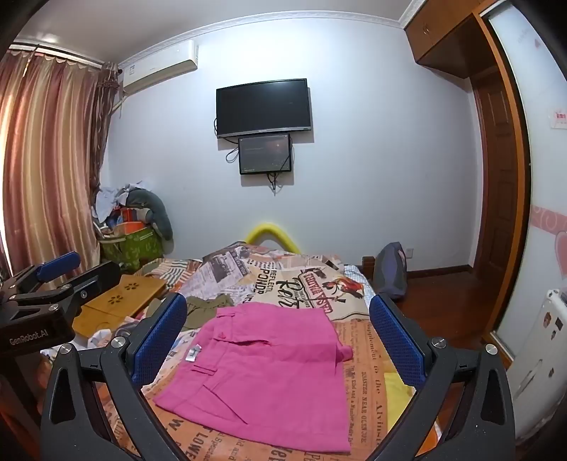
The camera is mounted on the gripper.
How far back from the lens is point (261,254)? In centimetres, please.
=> I'd say 101.7 centimetres.
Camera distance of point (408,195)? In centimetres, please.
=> I'd say 160.2 centimetres.
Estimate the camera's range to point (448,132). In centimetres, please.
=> Roughly 139.1 centimetres from the viewpoint.
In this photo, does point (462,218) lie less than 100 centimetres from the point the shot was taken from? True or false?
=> false
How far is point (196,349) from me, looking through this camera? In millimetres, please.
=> Around 406 millimetres.
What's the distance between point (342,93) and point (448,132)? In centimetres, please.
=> Estimated: 108.7 centimetres.
